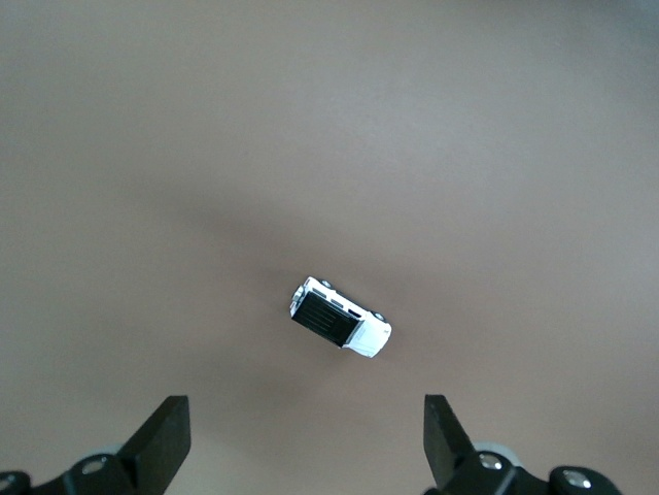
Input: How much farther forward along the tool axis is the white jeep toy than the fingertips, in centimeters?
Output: 29.9 cm
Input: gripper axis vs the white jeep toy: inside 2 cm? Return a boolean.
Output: False
